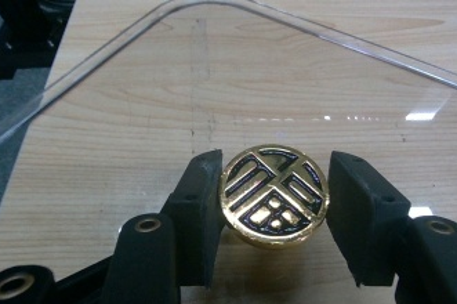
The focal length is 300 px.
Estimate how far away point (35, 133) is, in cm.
13.9
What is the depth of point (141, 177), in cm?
12.8
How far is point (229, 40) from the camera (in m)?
0.176
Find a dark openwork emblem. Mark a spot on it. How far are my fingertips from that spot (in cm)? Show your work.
Where the fingertips would meet: pixel (274, 186), depth ≈ 11.4 cm
Dark openwork emblem: pixel (274, 185), depth ≈ 8.8 cm
Forward = object depth - fingertip depth = 8.8 - 11.4 = -2.6 cm
Right of the fingertips ≈ -0.2 cm
Down from the fingertips ≈ -0.2 cm
Total distance = sqrt(forward^2 + right^2 + down^2) = sqrt((-2.6)^2 + (-0.2)^2 + (-0.2)^2) = 2.6 cm
